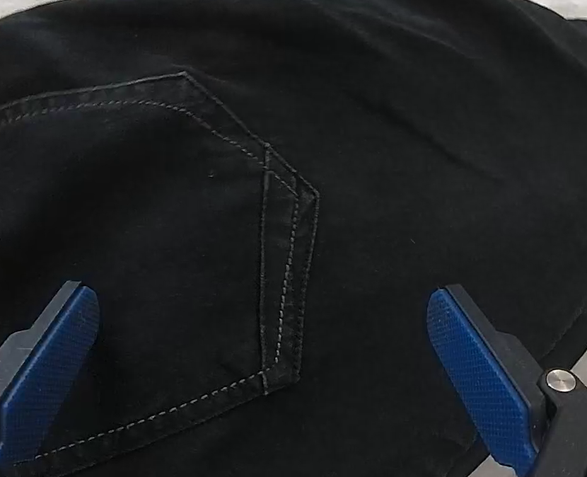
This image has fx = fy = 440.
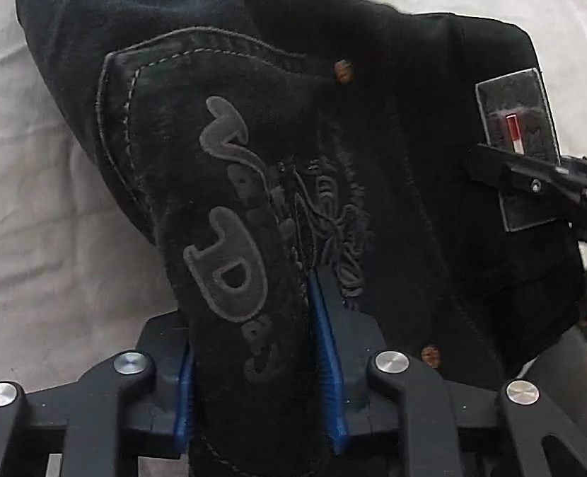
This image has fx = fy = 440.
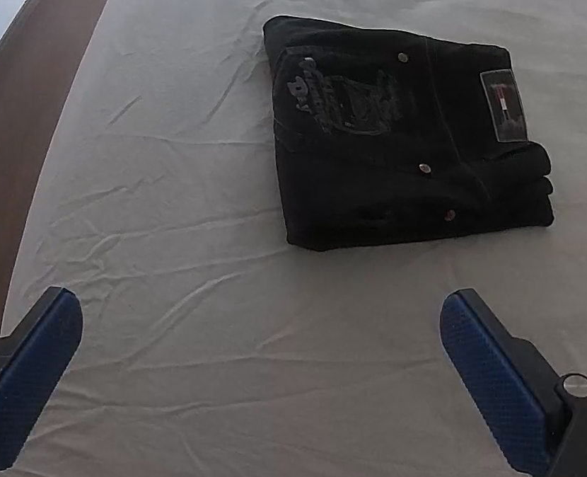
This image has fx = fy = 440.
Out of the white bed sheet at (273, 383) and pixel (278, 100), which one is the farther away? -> pixel (278, 100)
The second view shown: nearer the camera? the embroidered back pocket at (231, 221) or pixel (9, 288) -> embroidered back pocket at (231, 221)
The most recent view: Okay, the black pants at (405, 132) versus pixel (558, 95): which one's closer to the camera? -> black pants at (405, 132)
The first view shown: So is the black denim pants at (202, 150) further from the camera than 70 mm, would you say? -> Yep.
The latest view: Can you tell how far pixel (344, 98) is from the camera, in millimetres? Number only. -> 326
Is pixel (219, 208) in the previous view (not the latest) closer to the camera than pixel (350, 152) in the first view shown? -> Yep.
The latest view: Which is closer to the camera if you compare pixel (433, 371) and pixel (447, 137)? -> pixel (433, 371)
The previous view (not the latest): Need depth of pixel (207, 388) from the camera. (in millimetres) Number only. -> 92
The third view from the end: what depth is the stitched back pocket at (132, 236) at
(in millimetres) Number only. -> 138
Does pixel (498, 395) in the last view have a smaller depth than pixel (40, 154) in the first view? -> Yep.
